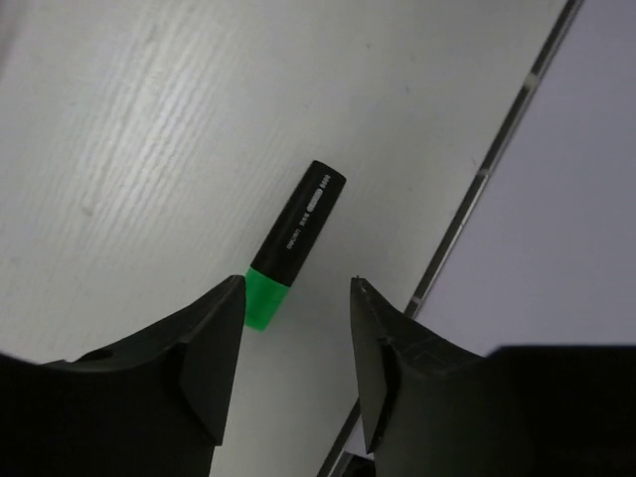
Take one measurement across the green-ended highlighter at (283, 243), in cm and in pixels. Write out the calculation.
Actual span ≈ 2.6 cm
Edge pixels: (267, 234), (306, 256)
Span in the image = √((306 - 267)² + (256 - 234)²) = 45 px
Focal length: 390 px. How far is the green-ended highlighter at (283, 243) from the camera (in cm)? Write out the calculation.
Distance from the camera = focal length × actual span / span in the image = 390 × 2.6 / 45 = 22.5 cm
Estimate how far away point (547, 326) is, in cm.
28.5
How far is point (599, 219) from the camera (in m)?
0.28
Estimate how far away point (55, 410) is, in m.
0.05
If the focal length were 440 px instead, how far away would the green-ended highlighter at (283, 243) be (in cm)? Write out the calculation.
Distance from the camera = focal length × actual span / span in the image = 440 × 2.6 / 45 = 25.4 cm
